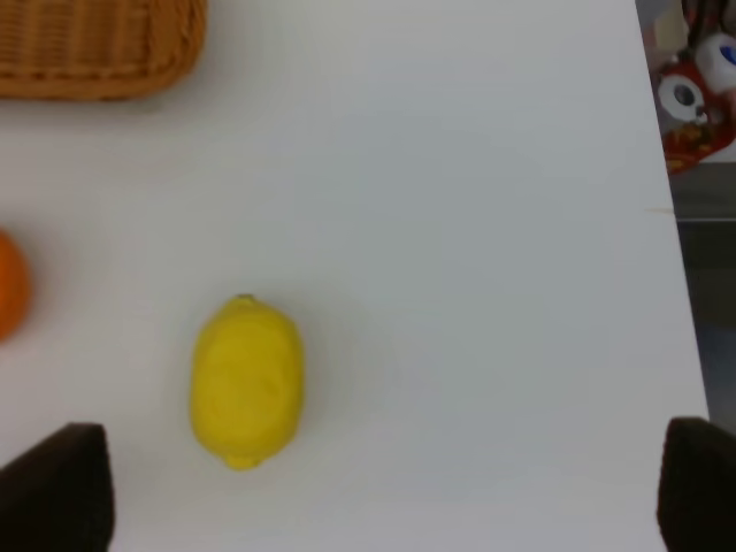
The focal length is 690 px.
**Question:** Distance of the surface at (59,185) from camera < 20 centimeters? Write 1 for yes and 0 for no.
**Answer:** 0

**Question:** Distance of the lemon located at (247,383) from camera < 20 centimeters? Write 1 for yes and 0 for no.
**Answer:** 0

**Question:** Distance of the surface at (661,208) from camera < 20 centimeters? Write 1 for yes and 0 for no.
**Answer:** 0

